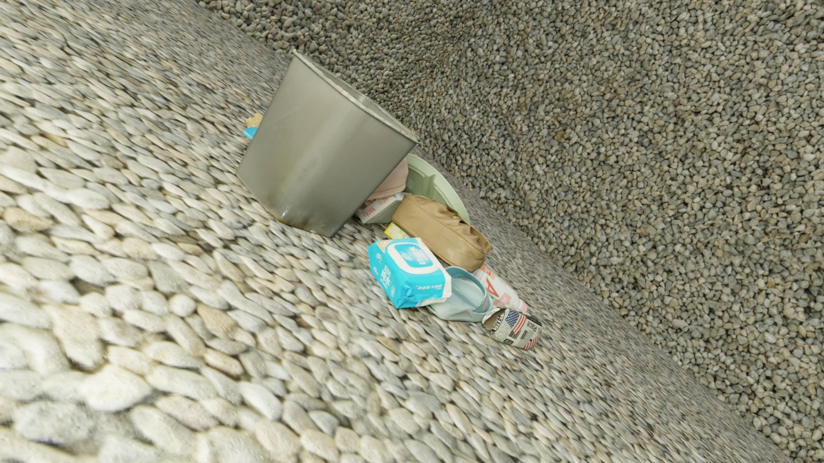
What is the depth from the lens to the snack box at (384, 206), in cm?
124.5
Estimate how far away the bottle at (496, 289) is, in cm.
127.2
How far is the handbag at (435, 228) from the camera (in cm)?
117.1
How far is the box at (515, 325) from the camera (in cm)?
110.9
